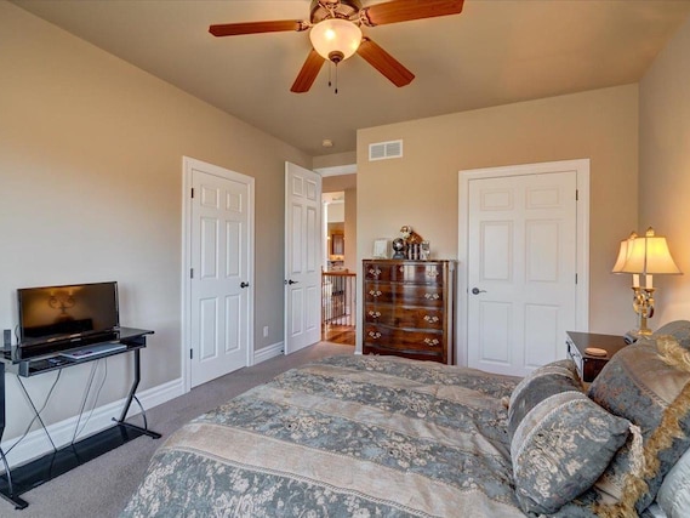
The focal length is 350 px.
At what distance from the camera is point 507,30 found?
239 centimetres

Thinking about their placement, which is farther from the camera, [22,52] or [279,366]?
[279,366]

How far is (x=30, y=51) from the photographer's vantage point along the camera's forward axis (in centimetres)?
223

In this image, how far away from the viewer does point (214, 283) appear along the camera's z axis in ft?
11.8

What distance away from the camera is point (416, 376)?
1847mm

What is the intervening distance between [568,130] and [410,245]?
6.01 feet

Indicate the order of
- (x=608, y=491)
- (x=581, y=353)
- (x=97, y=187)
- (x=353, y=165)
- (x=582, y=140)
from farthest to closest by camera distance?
1. (x=353, y=165)
2. (x=582, y=140)
3. (x=97, y=187)
4. (x=581, y=353)
5. (x=608, y=491)

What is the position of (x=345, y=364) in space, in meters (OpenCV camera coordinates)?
(0.00, 0.62, 2.06)

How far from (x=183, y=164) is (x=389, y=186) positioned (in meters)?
2.21

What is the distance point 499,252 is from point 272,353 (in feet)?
9.54

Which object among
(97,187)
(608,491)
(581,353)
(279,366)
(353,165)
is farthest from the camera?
(353,165)

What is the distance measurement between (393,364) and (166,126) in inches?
110

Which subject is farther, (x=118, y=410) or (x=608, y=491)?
(x=118, y=410)

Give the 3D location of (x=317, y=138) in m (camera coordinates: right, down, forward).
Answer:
(-0.36, -1.55, 4.54)

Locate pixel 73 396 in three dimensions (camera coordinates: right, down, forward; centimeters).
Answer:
(-191, 96, 245)

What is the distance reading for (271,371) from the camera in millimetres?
3850

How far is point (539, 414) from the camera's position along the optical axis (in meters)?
1.06

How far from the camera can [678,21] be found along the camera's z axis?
230 centimetres

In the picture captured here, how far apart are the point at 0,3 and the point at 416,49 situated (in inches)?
104

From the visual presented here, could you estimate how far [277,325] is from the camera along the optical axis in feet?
15.0

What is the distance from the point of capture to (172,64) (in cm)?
280

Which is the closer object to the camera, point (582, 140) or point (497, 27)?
point (497, 27)

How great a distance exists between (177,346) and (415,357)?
2235 millimetres
